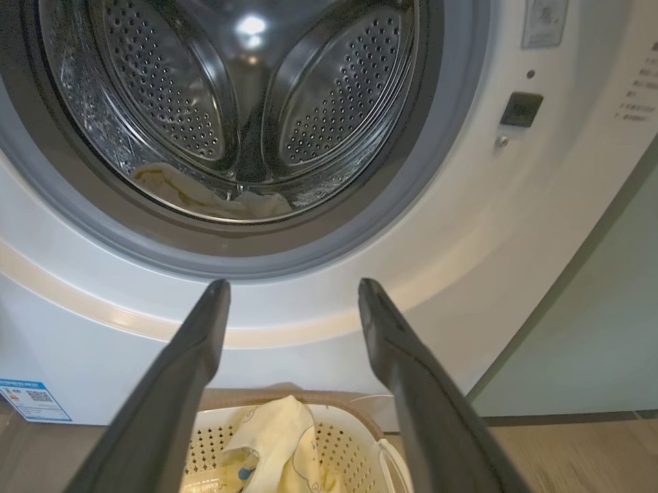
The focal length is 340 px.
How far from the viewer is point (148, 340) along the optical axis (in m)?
0.323

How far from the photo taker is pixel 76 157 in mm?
250

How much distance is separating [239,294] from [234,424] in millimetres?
193

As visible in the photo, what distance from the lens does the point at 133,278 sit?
0.961 ft

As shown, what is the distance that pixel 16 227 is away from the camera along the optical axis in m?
0.245

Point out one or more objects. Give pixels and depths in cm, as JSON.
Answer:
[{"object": "machine", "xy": [336, 294], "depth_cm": 32.7}]

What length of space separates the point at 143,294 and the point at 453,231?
0.285 metres

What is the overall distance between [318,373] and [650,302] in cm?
34.8

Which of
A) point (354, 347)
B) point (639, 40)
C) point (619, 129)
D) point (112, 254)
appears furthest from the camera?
point (354, 347)

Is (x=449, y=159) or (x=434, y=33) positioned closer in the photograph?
(x=434, y=33)

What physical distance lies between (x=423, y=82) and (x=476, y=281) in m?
0.174

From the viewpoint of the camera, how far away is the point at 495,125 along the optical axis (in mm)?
235

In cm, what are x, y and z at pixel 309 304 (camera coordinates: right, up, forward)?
(-2.0, -5.8, 33.3)

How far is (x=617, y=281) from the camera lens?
329 mm

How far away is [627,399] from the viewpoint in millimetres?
505

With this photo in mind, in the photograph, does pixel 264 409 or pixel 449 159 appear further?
pixel 264 409

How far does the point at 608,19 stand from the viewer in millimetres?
189

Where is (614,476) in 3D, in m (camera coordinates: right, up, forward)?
(0.437, -0.352, 0.533)
